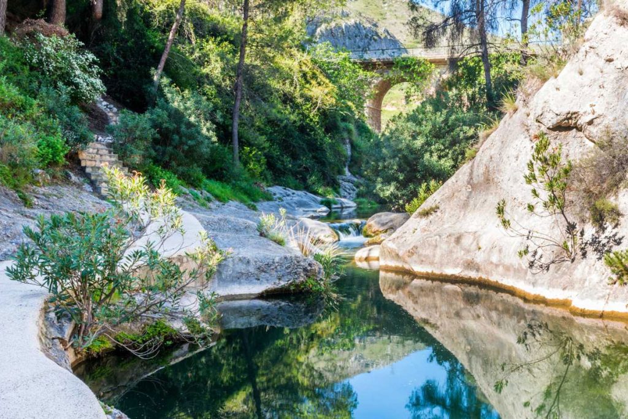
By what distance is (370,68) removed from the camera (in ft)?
125

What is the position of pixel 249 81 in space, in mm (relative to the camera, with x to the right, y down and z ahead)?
(-3182, -6274, 25141)

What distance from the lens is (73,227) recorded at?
473 cm

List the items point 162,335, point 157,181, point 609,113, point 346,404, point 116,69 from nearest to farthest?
point 346,404
point 162,335
point 609,113
point 157,181
point 116,69

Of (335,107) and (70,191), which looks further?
(335,107)

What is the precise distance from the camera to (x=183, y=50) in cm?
2352

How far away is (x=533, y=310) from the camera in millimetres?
8320

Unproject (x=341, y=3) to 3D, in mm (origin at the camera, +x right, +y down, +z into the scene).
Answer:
(1639, -12340, 30703)

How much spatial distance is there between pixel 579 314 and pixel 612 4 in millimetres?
5588

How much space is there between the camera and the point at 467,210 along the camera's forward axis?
11422mm

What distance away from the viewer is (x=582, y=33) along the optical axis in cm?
1025

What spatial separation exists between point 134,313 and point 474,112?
16.5 meters

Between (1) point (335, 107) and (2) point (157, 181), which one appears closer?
(2) point (157, 181)

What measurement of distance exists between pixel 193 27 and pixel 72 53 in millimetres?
10232

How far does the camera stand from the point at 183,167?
17.8 meters

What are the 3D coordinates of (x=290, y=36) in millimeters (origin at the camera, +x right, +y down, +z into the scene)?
(-1083, -7930, 23438)

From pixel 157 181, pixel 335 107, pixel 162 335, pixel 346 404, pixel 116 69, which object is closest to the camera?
pixel 346 404

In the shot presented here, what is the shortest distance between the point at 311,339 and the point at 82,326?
328 cm

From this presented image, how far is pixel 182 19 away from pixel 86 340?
836 inches

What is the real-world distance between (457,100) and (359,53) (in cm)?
1951

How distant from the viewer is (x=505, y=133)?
36.6ft

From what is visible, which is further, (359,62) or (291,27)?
(359,62)

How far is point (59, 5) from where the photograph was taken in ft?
55.3
